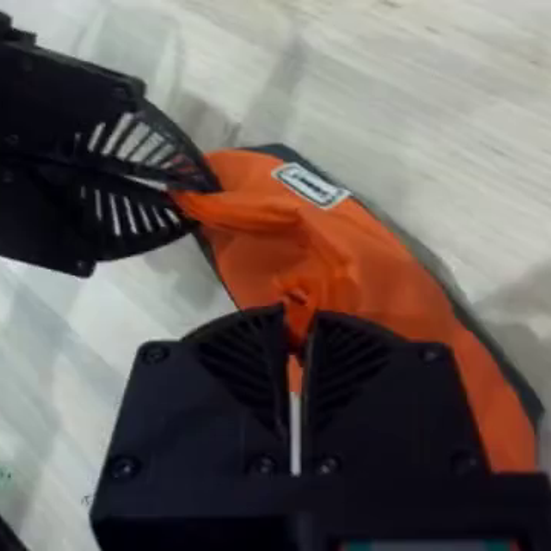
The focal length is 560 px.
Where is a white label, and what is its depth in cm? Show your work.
Position in the image: (302, 181)
Edges: (278, 168), (338, 201)
Span in pixels = sqrt((338 - 278)^2 + (201 - 168)^2) = 68 px
Real span: about 3.5 cm
Depth = focal length * real span / span in pixels = 560 * 3.5 / 68 = 28.8 cm
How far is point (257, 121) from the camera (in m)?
0.347
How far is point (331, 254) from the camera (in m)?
0.223
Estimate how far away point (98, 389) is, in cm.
38.3
